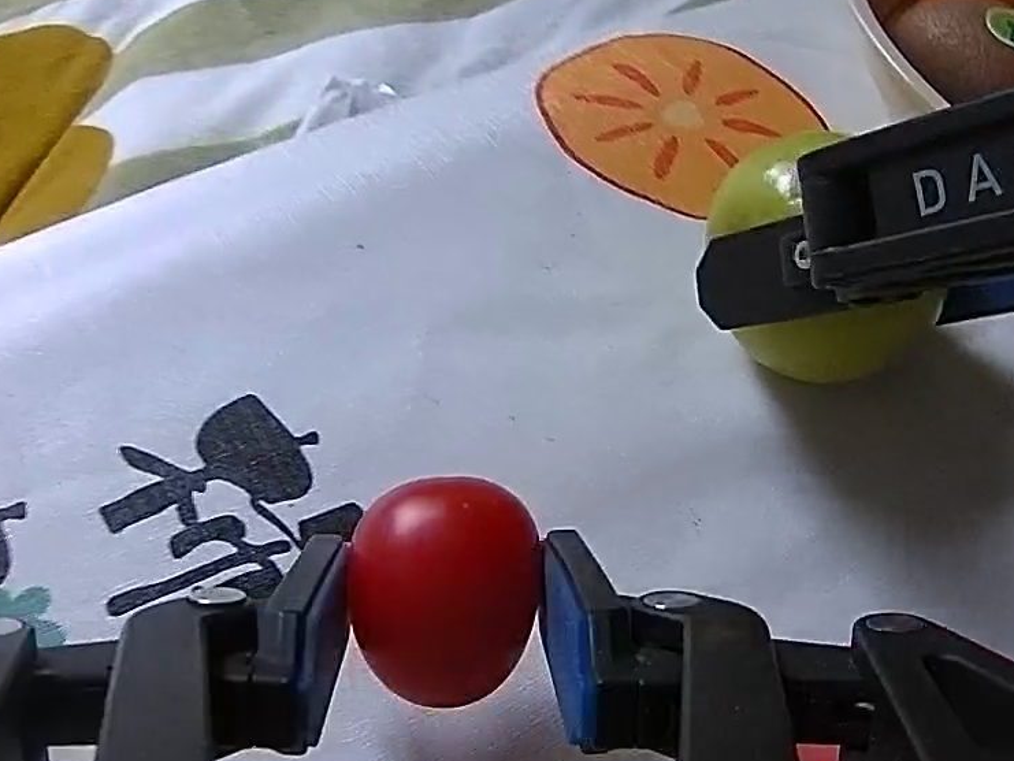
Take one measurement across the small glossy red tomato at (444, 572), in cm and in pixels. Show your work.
Physical span ≈ 3.4 cm
Edge pixels: (444, 476), (444, 708)
Span in pixels = 708 - 476 = 232 px
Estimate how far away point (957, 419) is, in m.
0.216
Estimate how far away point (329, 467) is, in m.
0.204
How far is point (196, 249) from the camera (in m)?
0.243
